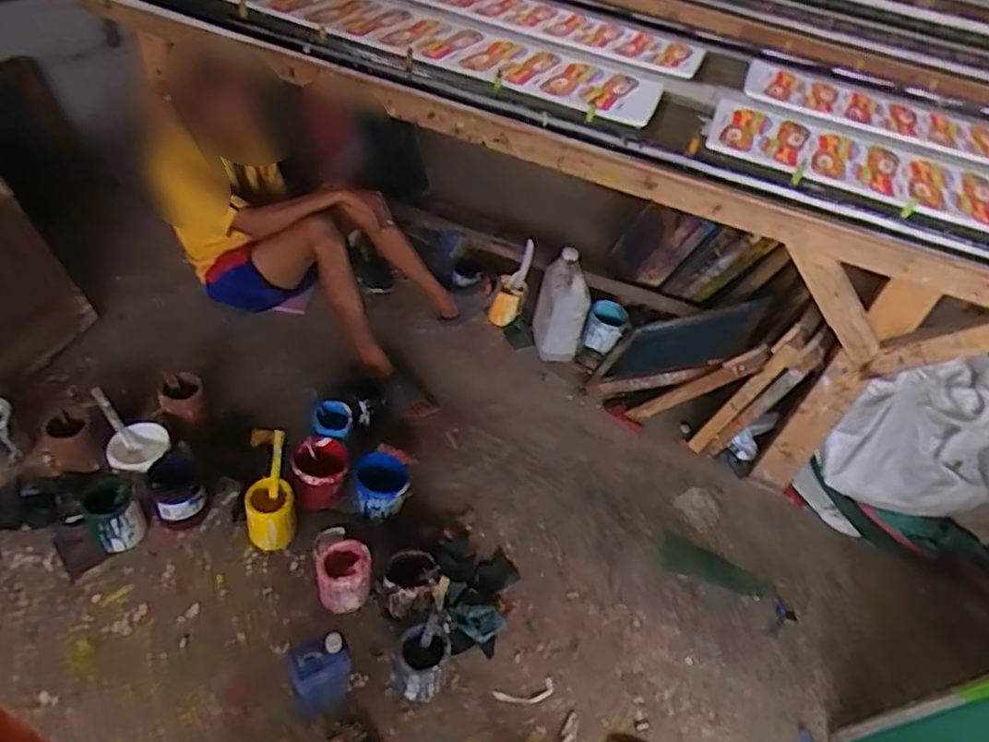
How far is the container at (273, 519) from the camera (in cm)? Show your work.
Edge pixels: (269, 477), (269, 552)
True size ≈ 16.3 cm
Size in pixels = 552 − 477 = 75 px
Focal length ≈ 650 px
Depth = focal length × true size ÷ size in pixels = 650 × 16.3 ÷ 75 = 141.3 cm
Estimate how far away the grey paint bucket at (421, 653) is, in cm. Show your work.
Edge pixels: (432, 615), (411, 702)
True size ≈ 17.0 cm
Size in pixels = √((432 − 411)² + (702 − 615)²) = 89 px
Depth = focal length × true size ÷ size in pixels = 650 × 17.0 ÷ 89 = 124.2 cm
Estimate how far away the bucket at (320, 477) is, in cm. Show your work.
Edge pixels: (319, 436), (319, 510)
True size ≈ 17.2 cm
Size in pixels = 510 − 436 = 74 px
Depth = focal length × true size ÷ size in pixels = 650 × 17.2 ÷ 74 = 151.1 cm
